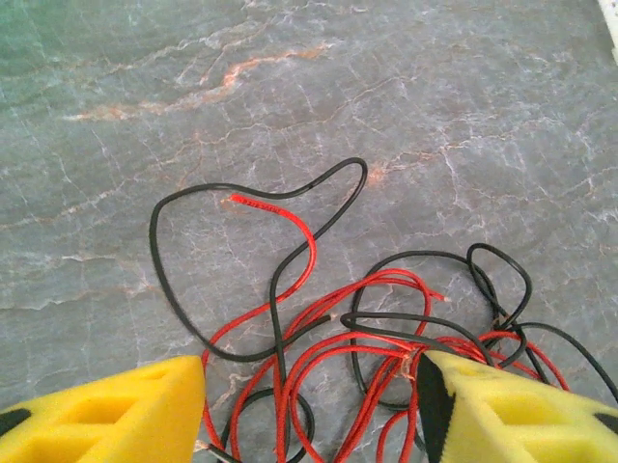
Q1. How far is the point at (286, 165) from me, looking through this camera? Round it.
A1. 24 centimetres

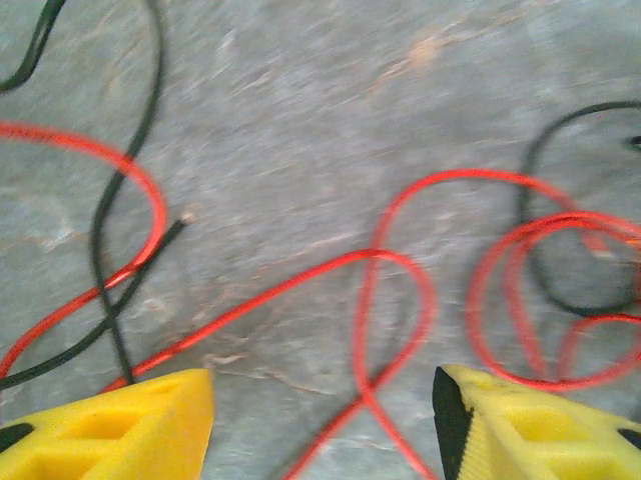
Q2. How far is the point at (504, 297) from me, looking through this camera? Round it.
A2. 17 centimetres

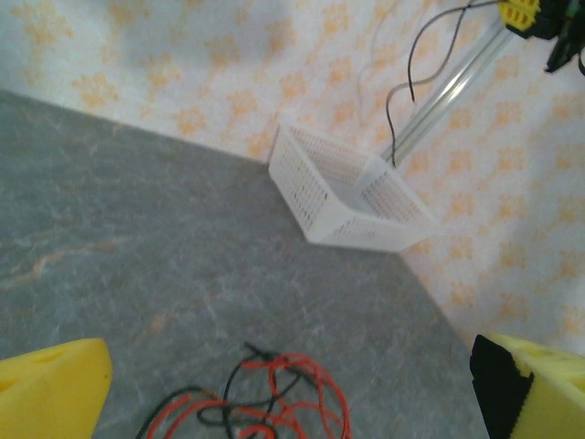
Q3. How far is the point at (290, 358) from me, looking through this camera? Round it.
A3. 39 centimetres

